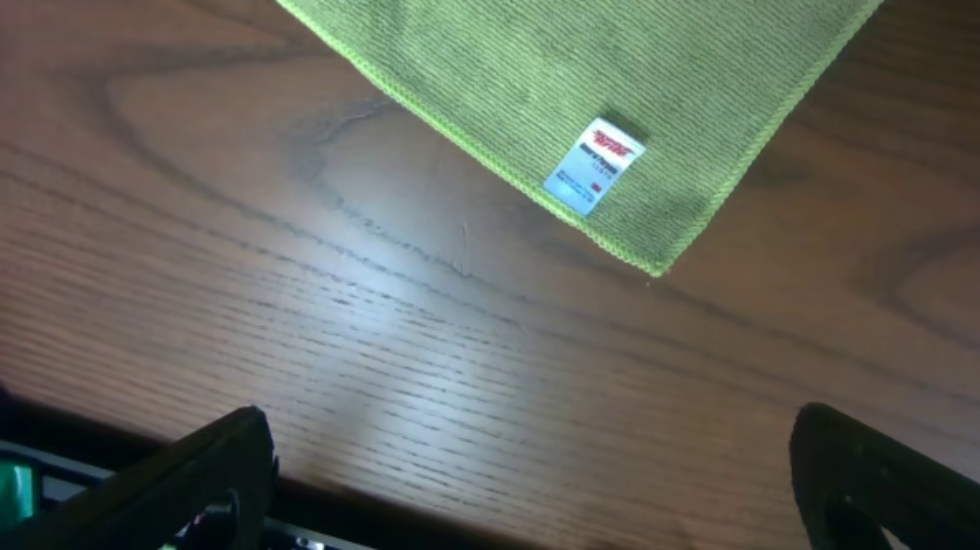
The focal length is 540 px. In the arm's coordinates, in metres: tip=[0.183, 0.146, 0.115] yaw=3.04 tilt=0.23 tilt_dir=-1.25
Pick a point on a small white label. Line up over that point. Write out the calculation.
Small white label: pixel (604, 152)
Spot straight below the gripper: (556, 268)
Offset right in the picture ≈ 0.017 m
Offset up in the picture ≈ 0.048 m
Picture right, in the arm's axes = (cos(yaw), sin(yaw)) = (cos(3.04), sin(3.04)) = (-0.995, 0.101)
Picture up, in the arm's axes = (-sin(yaw), cos(yaw)) = (-0.101, -0.995)
Move = offset right × picture right + offset up × picture up = 0.017 × (-0.995, 0.101) + 0.048 × (-0.101, -0.995) = (-0.022, -0.046) m
New position = tip + move = (0.183, 0.146) + (-0.022, -0.046) = (0.161, 0.100) m
Distance to move = √((-0.022)² + (-0.046)²) = 0.051 m
Lined up to begin with (within 0.02 m)? 0.051 ≥ 0.02, so no
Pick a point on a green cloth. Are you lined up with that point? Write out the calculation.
Green cloth: pixel (519, 45)
Spot straight below the gripper: (556, 268)
Offset right in the picture ≈ -0.015 m
Offset up in the picture ≈ 0.087 m
Picture right, in the arm's axes = (cos(yaw), sin(yaw)) = (cos(3.04), sin(3.04)) = (-0.995, 0.101)
Picture up, in the arm's axes = (-sin(yaw), cos(yaw)) = (-0.101, -0.995)
Move = offset right × picture right + offset up × picture up = -0.015 × (-0.995, 0.101) + 0.087 × (-0.101, -0.995) = (0.006, -0.088) m
New position = tip + move = (0.183, 0.146) + (0.006, -0.088) = (0.189, 0.058) m
Distance to move = √(0.006² + (-0.088)²) = 0.088 m
Lined up (within 0.02 m)? 0.088 ≥ 0.02, so no
